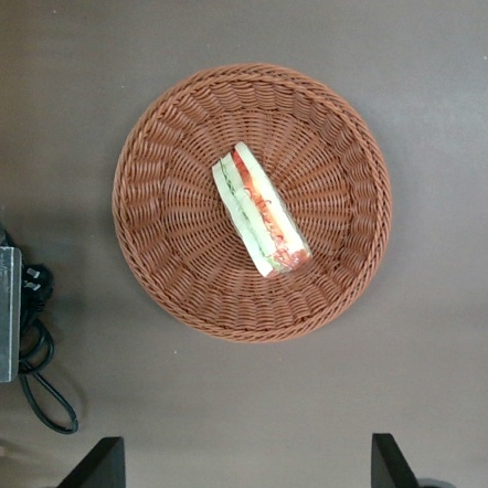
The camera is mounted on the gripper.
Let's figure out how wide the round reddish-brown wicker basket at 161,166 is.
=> 291 millimetres
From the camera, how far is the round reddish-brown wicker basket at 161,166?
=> 472 millimetres
